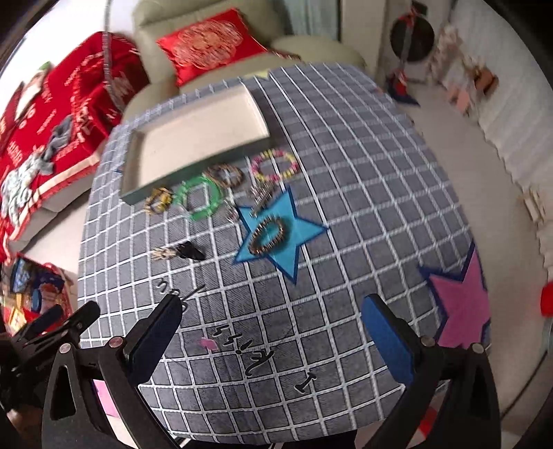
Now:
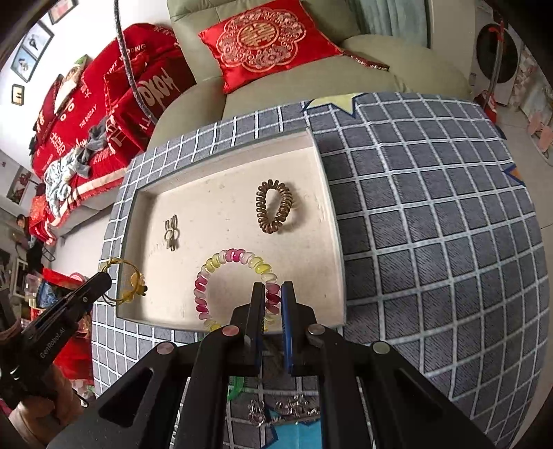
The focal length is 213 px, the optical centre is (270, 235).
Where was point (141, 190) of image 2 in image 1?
[136, 131]
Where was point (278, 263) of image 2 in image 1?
[231, 135]
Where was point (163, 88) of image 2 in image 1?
[122, 87]
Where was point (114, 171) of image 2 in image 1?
[79, 162]
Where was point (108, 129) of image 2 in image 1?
[80, 119]
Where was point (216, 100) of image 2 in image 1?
[171, 91]
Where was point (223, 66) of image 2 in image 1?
[178, 65]
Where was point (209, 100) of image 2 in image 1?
[168, 90]
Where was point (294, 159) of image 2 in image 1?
[236, 99]
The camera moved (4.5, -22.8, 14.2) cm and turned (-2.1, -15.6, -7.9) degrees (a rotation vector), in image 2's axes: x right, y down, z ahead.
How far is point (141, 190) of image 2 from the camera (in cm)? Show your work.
Match in image 1: (136, 131)
Lens distortion: too large to triangulate
Estimated depth ≈ 30.4 cm
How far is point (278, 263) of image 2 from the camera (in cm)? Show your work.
Match in image 1: (231, 135)
Lens distortion: too large to triangulate
Estimated depth ≈ 21.1 cm
